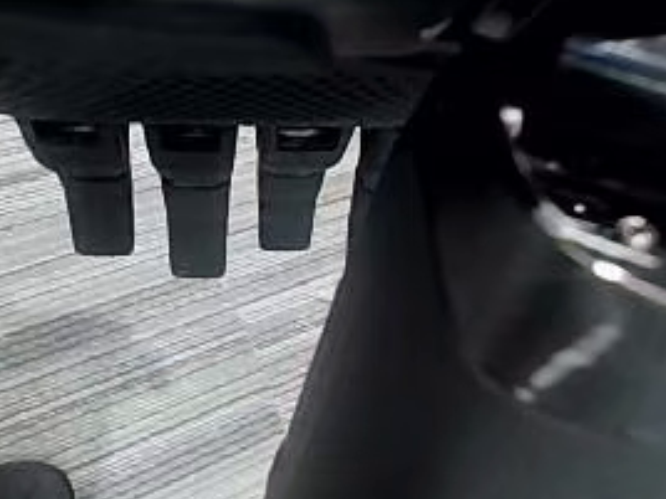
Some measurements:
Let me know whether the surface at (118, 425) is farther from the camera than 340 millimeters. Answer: yep
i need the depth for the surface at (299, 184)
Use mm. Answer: 133 millimeters, roughly.
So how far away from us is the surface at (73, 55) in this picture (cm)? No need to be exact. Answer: About 6 centimeters from the camera.
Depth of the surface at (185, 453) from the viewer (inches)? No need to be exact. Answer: 22 inches from the camera.
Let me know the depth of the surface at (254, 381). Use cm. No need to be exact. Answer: Looks like 59 centimeters.
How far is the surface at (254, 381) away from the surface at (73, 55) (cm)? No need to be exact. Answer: The distance is about 54 centimeters.
